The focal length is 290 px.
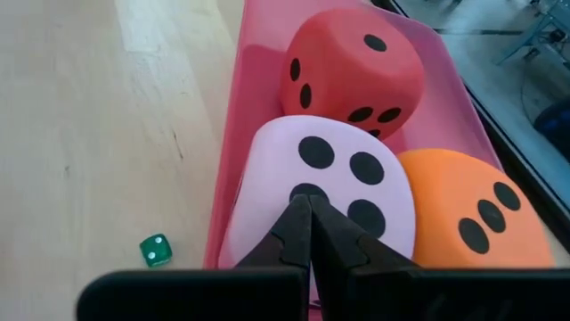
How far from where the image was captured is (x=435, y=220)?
5.29 inches

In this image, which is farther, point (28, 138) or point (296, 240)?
point (28, 138)

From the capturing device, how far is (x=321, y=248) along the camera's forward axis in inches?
3.25

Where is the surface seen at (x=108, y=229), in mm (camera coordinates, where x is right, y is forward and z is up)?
(-98, 161, -39)

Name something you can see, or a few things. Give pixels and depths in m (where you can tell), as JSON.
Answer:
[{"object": "red tray", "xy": [445, 106]}, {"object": "red die", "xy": [351, 72], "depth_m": 0.163}, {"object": "pink die", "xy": [319, 190]}]

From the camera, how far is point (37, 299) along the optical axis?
13.6 centimetres

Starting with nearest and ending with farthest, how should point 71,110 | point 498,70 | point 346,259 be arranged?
point 346,259 → point 71,110 → point 498,70

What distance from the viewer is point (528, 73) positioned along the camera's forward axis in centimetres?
250.1

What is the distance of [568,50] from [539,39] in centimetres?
22.2

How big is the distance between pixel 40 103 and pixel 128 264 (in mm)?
121

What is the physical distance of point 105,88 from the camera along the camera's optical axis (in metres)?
0.206

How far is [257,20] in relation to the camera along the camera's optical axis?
0.982ft

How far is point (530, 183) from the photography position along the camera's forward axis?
0.318 m

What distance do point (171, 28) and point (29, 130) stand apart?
0.141 meters

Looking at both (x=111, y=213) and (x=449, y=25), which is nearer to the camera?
(x=111, y=213)

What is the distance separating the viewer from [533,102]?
223.7 cm

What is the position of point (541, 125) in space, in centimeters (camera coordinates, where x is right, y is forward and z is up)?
(179.6, 198.6, 24.5)

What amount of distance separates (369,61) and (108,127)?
171 millimetres
